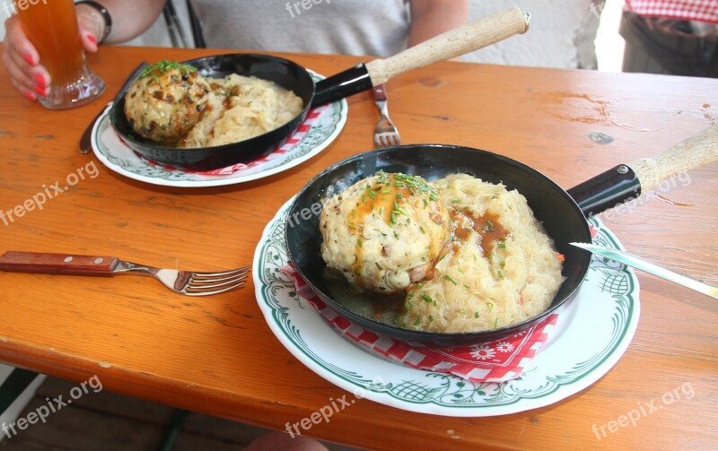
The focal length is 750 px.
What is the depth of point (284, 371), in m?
0.526
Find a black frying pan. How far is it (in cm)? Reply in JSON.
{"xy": [310, 91], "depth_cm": 80.1}
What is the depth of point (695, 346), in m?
0.526
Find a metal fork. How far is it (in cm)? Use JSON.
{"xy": [384, 122], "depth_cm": 80.5}
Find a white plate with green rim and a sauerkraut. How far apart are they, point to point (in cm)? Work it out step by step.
White plate with green rim: at (443, 393), depth ≈ 48.0 cm
Sauerkraut: at (477, 264), depth ≈ 53.7 cm
Offset in the image plane ≈ 8.5 cm
Depth offset = 53.7 - 48.0 = 5.7 cm
Total distance = √(offset in the image plane² + depth offset²) = √(8.5² + 5.7²) = 10.2 cm
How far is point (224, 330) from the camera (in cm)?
56.2
